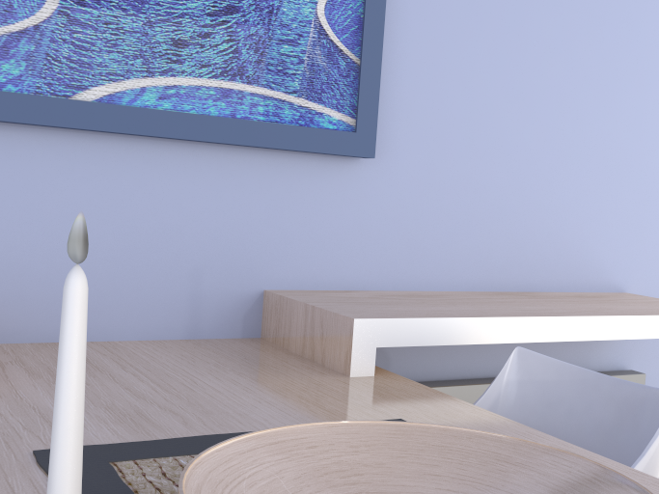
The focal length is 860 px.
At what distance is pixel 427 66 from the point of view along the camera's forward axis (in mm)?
2340

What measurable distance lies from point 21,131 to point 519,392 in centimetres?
121

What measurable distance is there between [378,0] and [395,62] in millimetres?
186

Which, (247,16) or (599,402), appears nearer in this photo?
(599,402)

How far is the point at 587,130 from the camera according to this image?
2639mm

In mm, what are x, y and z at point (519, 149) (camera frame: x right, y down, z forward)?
(565, -291, 2519)

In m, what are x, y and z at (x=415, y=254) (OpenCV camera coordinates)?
(0.24, 0.02, 2.37)

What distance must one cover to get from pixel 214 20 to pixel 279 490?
1314 mm

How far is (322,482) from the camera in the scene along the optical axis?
3.26 ft

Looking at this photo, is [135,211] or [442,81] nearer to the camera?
[135,211]

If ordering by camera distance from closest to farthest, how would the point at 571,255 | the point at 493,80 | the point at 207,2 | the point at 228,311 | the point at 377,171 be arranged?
the point at 207,2
the point at 228,311
the point at 377,171
the point at 493,80
the point at 571,255

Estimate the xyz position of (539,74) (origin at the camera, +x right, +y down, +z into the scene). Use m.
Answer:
(0.63, -0.52, 2.53)

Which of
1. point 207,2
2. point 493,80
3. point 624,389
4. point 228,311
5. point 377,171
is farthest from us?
point 493,80

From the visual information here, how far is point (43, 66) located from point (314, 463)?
1.17 metres

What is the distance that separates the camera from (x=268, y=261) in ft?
7.11

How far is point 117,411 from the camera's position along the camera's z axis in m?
1.40

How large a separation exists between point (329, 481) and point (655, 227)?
2.15m

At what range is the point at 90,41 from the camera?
6.07 ft

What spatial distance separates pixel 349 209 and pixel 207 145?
1.39 ft

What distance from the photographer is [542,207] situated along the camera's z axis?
8.47 ft

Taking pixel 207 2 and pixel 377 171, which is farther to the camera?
pixel 377 171

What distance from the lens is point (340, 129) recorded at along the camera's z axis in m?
2.15

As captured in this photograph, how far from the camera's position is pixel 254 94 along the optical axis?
2036 millimetres
